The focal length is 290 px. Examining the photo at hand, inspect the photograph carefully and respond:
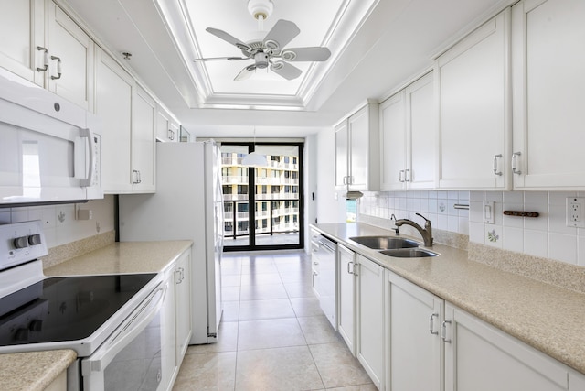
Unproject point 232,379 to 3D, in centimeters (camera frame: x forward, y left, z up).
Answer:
(212, 44, -134)

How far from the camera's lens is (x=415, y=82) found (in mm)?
2314

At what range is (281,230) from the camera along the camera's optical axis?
6.59 metres

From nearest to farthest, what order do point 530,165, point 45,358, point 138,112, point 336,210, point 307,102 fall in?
1. point 45,358
2. point 530,165
3. point 138,112
4. point 307,102
5. point 336,210

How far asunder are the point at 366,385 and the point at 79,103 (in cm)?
251

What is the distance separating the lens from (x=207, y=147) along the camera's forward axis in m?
2.67

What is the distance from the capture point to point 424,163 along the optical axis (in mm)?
2207

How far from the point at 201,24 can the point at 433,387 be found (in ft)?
8.88

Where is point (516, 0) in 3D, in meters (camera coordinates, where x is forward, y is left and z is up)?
(1.31, -1.01, 0.88)

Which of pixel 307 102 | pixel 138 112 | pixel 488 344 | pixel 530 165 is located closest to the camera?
pixel 488 344

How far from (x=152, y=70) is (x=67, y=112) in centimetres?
116

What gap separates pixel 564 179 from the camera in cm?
112

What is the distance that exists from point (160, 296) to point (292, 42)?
219 cm

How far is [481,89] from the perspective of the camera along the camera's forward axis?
1.51 m

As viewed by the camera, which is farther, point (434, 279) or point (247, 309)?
point (247, 309)

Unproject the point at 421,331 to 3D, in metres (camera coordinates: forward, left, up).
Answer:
(1.42, -0.63, -0.66)

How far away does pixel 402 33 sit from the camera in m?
1.73

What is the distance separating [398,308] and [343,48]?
1759 millimetres

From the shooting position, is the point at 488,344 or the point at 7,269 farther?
the point at 7,269

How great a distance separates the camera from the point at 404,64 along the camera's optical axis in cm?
213

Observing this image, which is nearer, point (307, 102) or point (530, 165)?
point (530, 165)

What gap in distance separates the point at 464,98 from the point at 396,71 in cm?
77

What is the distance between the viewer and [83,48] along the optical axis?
63.9 inches
